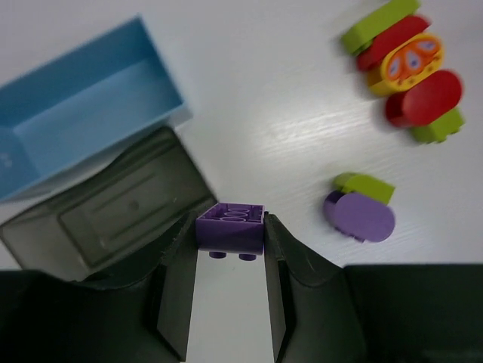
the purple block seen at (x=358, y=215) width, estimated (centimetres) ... 4
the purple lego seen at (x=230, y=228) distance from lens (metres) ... 0.14
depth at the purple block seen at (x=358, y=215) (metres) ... 0.28
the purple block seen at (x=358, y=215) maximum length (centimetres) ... 7
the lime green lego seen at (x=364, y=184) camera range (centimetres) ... 28
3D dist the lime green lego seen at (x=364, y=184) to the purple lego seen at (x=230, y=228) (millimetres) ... 184
